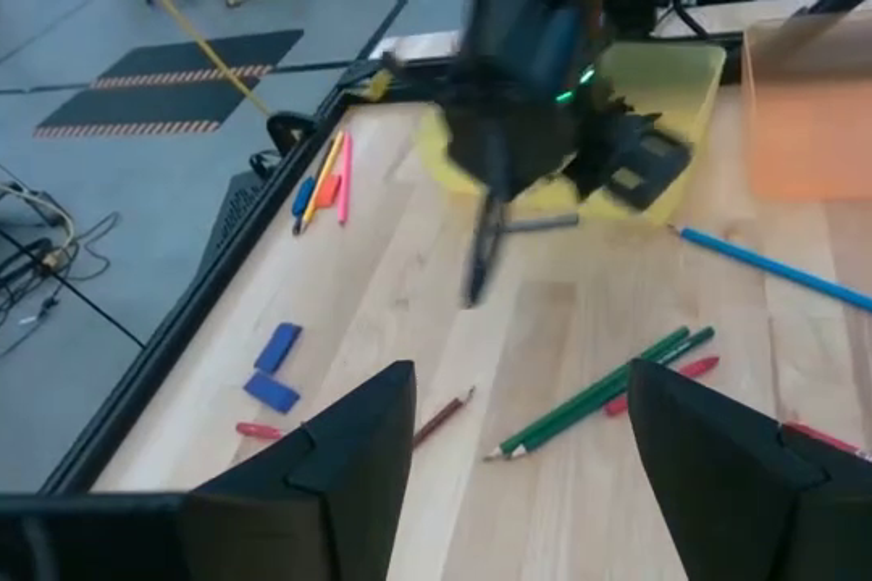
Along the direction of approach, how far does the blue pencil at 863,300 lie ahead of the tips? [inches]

Approximately 9.5 inches

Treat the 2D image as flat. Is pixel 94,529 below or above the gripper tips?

Below

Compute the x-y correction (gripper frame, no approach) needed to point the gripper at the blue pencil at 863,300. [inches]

10.1 inches right, 2.8 inches down

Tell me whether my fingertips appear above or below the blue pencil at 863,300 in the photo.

Below

